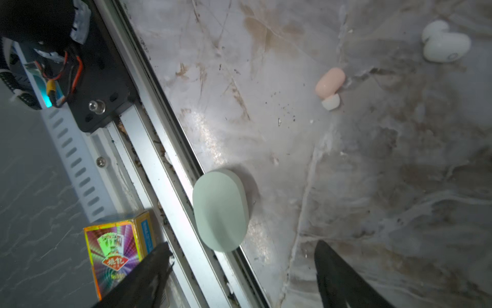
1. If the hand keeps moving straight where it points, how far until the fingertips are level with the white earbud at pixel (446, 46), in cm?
About 6.1 centimetres.
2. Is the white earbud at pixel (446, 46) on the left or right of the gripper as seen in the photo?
Right!
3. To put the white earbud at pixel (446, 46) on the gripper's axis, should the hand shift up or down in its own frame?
Up.
